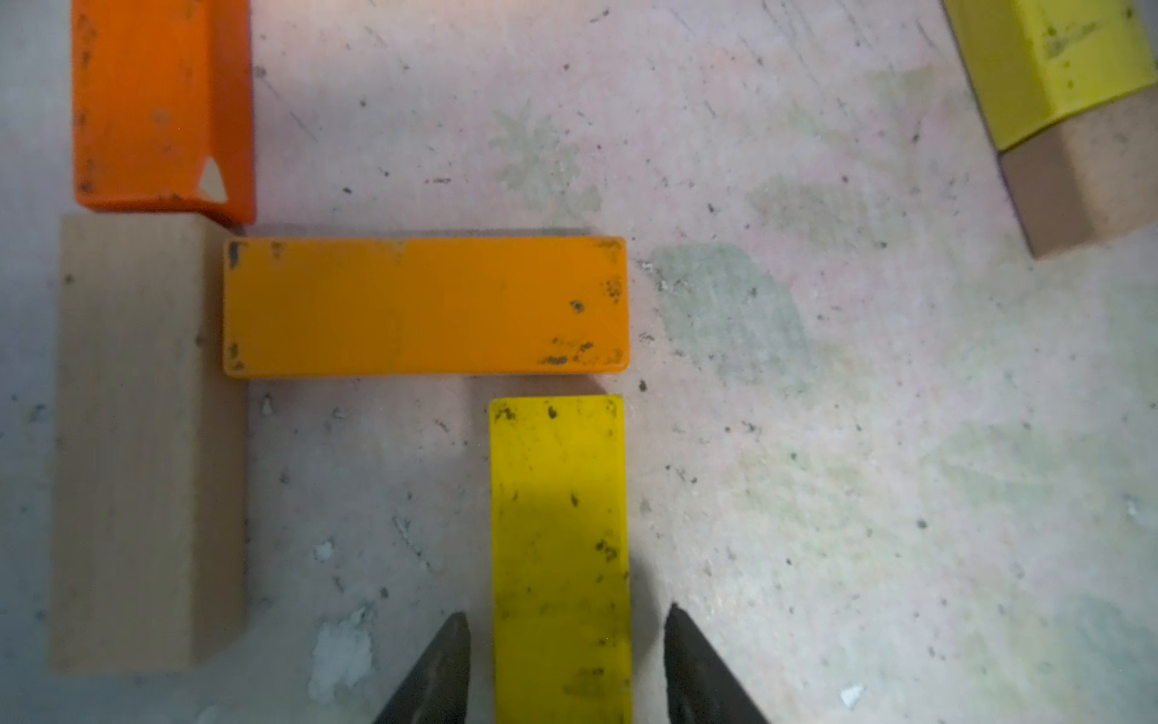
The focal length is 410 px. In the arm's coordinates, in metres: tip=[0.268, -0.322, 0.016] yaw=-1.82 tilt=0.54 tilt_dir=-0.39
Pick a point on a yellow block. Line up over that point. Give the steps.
Yellow block: pixel (558, 532)
Going straight down, the gripper lands at: (567, 615)
Gap right in the image ≈ -0.003 m
Gap up in the image ≈ 0.021 m
Image right, in the arm's axes = (cos(yaw), sin(yaw)) = (cos(-1.82), sin(-1.82)) = (-0.247, -0.969)
Image up, in the arm's axes = (-sin(yaw), cos(yaw)) = (0.969, -0.247)
Move = gap right × image right + gap up × image up = -0.003 × (-0.247, -0.969) + 0.021 × (0.969, -0.247) = (0.021, -0.002) m
Target = tip + move = (0.268, -0.322) + (0.021, -0.002) = (0.289, -0.324) m
Distance to move = √(0.021² + (-0.002)²) = 0.021 m
Lined up already (within 0.02 m)? 0.021 ≥ 0.02, so no
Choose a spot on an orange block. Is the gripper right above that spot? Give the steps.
Orange block: pixel (151, 105)
Going straight down, the gripper lands at: (567, 615)
Gap right in the image ≈ -0.086 m
Gap up in the image ≈ 0.104 m
Image right, in the arm's axes = (cos(yaw), sin(yaw)) = (cos(-1.82), sin(-1.82)) = (-0.247, -0.969)
Image up, in the arm's axes = (-sin(yaw), cos(yaw)) = (0.969, -0.247)
Move = gap right × image right + gap up × image up = -0.086 × (-0.247, -0.969) + 0.104 × (0.969, -0.247) = (0.122, 0.058) m
Target = tip + move = (0.268, -0.322) + (0.122, 0.058) = (0.390, -0.264) m
Distance to move = √(0.122² + 0.058²) = 0.135 m
Lined up (within 0.02 m)? 0.135 ≥ 0.02, so no
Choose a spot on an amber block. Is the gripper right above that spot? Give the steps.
Amber block: pixel (425, 308)
Going straight down, the gripper lands at: (567, 615)
Gap right in the image ≈ -0.031 m
Gap up in the image ≈ 0.065 m
Image right, in the arm's axes = (cos(yaw), sin(yaw)) = (cos(-1.82), sin(-1.82)) = (-0.247, -0.969)
Image up, in the arm's axes = (-sin(yaw), cos(yaw)) = (0.969, -0.247)
Move = gap right × image right + gap up × image up = -0.031 × (-0.247, -0.969) + 0.065 × (0.969, -0.247) = (0.071, 0.014) m
Target = tip + move = (0.268, -0.322) + (0.071, 0.014) = (0.339, -0.308) m
Distance to move = √(0.071² + 0.014²) = 0.072 m
Lined up (within 0.02 m)? 0.072 ≥ 0.02, so no
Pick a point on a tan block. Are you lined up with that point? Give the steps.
Tan block: pixel (134, 439)
Going straight down, the gripper lands at: (567, 615)
Gap right in the image ≈ -0.088 m
Gap up in the image ≈ 0.039 m
Image right, in the arm's axes = (cos(yaw), sin(yaw)) = (cos(-1.82), sin(-1.82)) = (-0.247, -0.969)
Image up, in the arm's axes = (-sin(yaw), cos(yaw)) = (0.969, -0.247)
Move = gap right × image right + gap up × image up = -0.088 × (-0.247, -0.969) + 0.039 × (0.969, -0.247) = (0.060, 0.076) m
Target = tip + move = (0.268, -0.322) + (0.060, 0.076) = (0.328, -0.246) m
Distance to move = √(0.060² + 0.076²) = 0.097 m
Lined up (within 0.02 m)? 0.097 ≥ 0.02, so no
